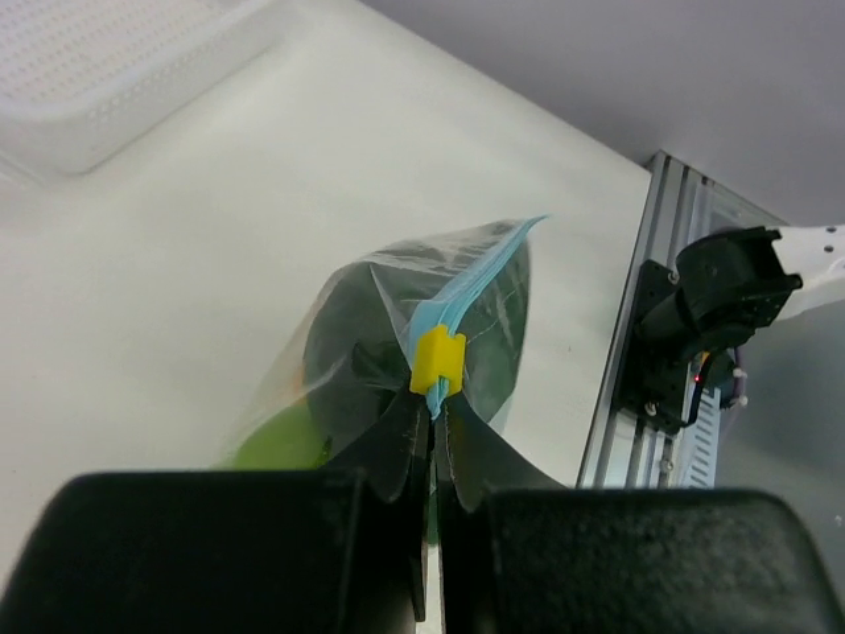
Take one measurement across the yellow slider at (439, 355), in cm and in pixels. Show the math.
Physical span ≈ 1.4 cm
Edge pixels: (436, 384), (443, 325)
Span in pixels = sqrt((443 - 436)^2 + (384 - 325)^2) = 59 px
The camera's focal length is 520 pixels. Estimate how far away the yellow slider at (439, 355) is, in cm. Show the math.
Depth = focal length * physical span / span in pixels = 520 * 1.4 / 59 = 12.3 cm
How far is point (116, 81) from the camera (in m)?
0.354
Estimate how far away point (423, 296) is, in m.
0.139
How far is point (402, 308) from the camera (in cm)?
14.2
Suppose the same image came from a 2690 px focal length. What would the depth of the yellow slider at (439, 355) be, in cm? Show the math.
Depth = focal length * physical span / span in pixels = 2690 * 1.4 / 59 = 63.8 cm
